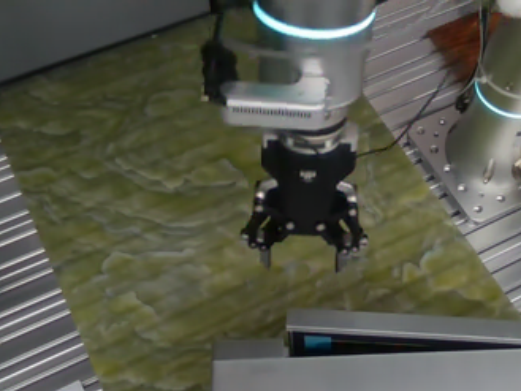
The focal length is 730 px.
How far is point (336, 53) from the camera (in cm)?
59.3
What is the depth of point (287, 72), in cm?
60.9
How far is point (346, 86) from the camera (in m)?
0.622
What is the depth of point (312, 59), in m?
0.594
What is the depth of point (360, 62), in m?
0.616
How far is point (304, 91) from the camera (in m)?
0.617
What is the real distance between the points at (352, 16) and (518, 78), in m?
0.511
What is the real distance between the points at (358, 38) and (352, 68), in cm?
2.4
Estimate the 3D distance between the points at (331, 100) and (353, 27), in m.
0.062
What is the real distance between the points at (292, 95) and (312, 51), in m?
0.046
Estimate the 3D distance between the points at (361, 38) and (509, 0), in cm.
12.1
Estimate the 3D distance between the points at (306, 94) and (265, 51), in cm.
4.9
